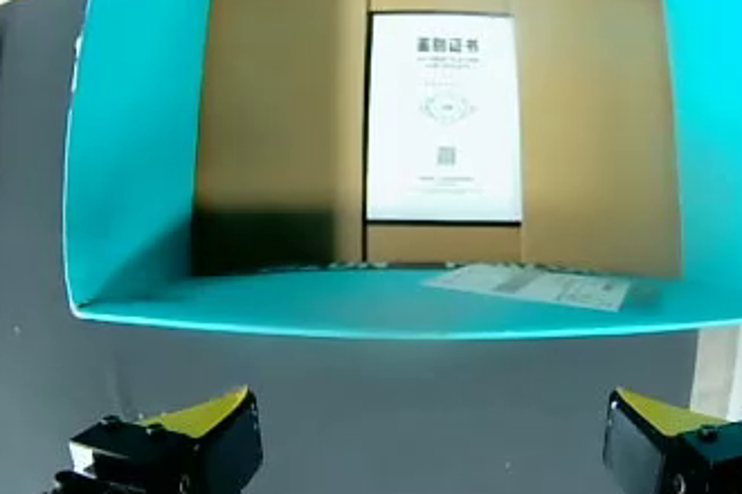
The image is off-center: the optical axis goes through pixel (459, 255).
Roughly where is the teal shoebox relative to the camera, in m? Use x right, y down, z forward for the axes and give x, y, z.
[-0.190, -0.093, 0.238]
